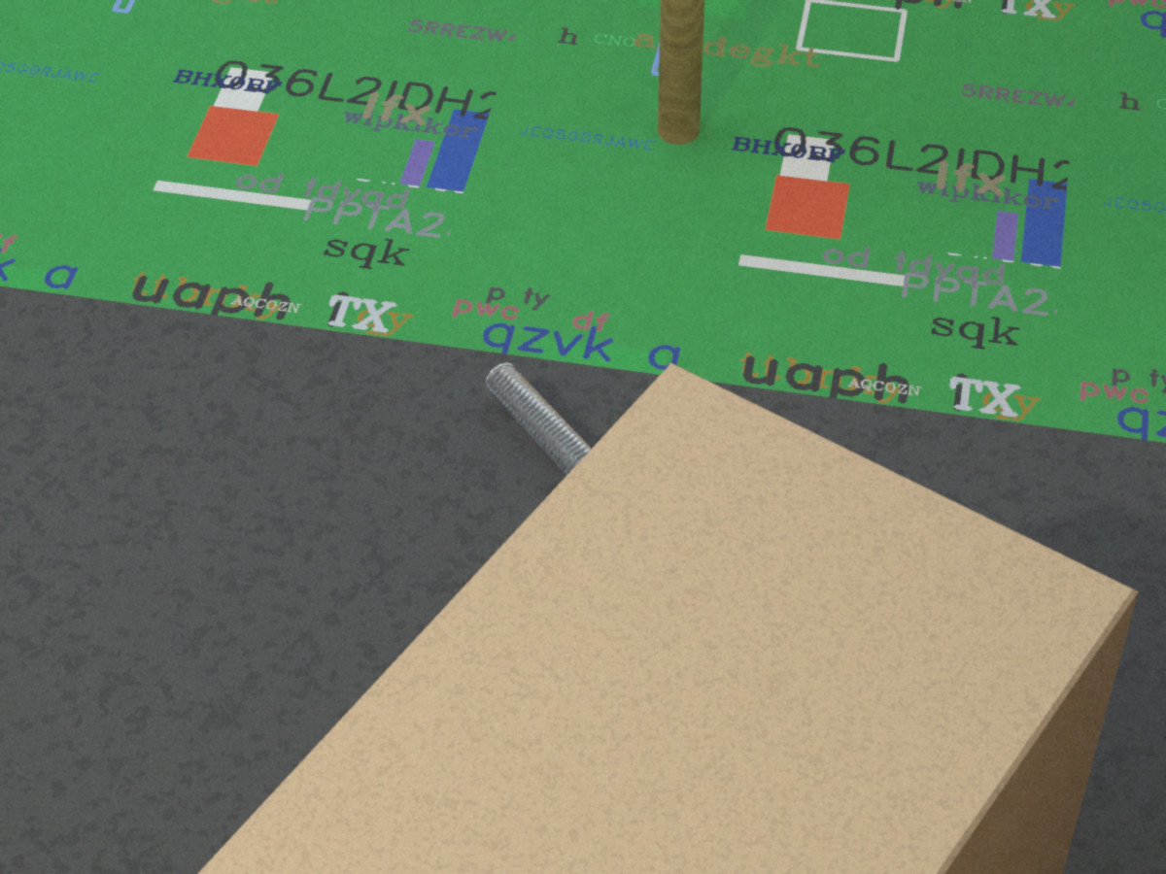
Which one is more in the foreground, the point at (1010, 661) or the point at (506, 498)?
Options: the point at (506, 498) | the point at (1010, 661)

the point at (1010, 661)

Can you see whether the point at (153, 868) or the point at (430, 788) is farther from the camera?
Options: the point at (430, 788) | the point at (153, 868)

the point at (153, 868)

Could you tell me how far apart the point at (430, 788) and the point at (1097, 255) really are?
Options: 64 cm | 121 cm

121 cm

